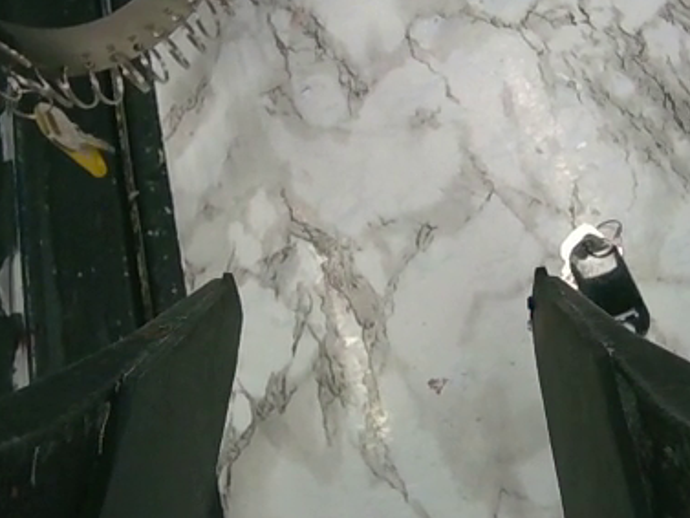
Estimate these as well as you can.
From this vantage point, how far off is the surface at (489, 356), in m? Approximately 0.310m.
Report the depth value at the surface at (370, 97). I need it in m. Approximately 0.368m.
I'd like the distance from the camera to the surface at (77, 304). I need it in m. Approximately 0.391m.
